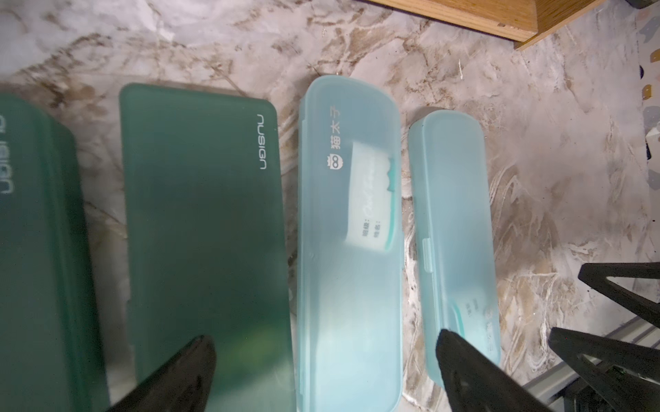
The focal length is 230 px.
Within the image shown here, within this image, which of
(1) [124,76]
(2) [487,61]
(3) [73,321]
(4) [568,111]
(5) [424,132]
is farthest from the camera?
(4) [568,111]

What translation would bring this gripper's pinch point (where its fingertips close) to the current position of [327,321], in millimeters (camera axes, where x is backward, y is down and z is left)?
(-45, 10, -1)

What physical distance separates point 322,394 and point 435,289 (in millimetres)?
108

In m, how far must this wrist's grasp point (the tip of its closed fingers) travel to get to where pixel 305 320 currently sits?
0.044

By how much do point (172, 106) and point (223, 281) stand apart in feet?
0.259

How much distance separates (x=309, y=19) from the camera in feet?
0.530

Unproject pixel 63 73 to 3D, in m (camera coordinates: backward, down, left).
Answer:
(-0.110, -0.063, 0.124)

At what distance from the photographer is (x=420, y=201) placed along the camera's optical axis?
0.188 m

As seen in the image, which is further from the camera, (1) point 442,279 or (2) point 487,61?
(2) point 487,61

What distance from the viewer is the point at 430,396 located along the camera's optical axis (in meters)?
0.194

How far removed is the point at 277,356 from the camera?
0.391 feet

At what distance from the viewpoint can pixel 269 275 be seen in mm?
119

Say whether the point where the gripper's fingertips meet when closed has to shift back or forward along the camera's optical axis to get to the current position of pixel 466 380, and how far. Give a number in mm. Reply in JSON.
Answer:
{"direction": "back", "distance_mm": 20}

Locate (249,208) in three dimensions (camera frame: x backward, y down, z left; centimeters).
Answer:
(-11.7, -0.2, 3.9)

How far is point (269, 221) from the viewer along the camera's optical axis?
0.121 meters

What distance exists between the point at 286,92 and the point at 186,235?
0.340 feet

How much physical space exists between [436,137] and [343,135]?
0.086 meters

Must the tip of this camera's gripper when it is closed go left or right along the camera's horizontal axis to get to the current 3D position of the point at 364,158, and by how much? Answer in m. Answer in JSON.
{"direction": "right", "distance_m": 0.025}

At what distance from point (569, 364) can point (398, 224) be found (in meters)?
0.138

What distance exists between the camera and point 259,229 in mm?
119

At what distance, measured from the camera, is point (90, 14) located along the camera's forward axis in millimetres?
114

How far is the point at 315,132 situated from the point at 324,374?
0.136m

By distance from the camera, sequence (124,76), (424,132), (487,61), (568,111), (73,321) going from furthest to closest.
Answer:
(568,111)
(487,61)
(424,132)
(124,76)
(73,321)

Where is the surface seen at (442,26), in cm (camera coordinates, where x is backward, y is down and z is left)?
(-21.4, -16.2, -10.7)

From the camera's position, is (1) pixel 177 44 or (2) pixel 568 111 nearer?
(1) pixel 177 44

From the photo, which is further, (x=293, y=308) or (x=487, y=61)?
(x=487, y=61)

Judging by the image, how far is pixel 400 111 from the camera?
0.192 metres
